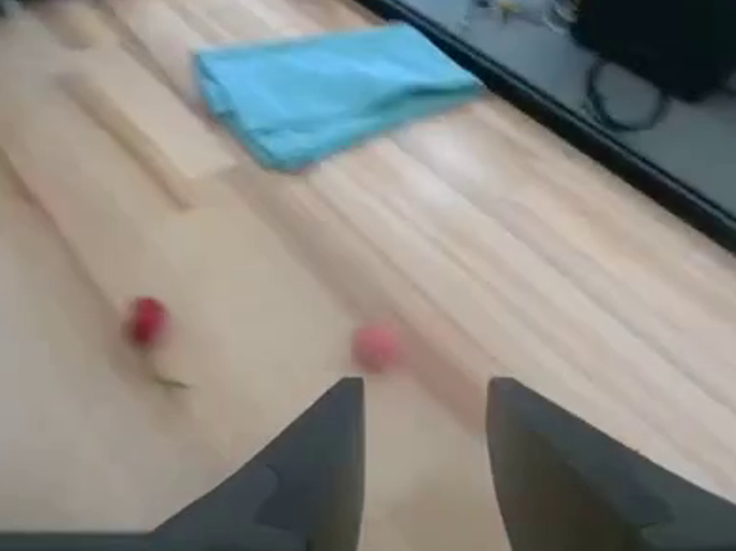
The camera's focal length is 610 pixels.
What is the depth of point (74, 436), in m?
0.311
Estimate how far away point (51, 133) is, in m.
0.463
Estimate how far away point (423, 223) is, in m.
0.448
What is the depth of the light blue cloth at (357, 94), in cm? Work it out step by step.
Actual size ≈ 23.3 cm
Edge pixels: (216, 114), (474, 79)
Apparent size = √((474 − 216)² + (114 − 79)²) = 260 px
Distance = focal length × actual size / apparent size = 610 × 23.3 / 260 = 54.7 cm
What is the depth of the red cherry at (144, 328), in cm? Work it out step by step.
Actual size ≈ 2.8 cm
Edge pixels: (140, 346), (152, 298)
Apparent size = √((152 − 140)² + (346 − 298)²) = 49 px
Distance = focal length × actual size / apparent size = 610 × 2.8 / 49 = 34.9 cm
